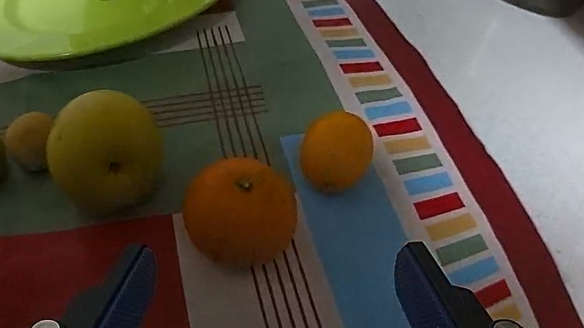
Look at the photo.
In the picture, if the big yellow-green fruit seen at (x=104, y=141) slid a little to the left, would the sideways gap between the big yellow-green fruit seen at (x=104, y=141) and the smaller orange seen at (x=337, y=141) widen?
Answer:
yes
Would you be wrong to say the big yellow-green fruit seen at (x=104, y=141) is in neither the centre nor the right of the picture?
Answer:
no
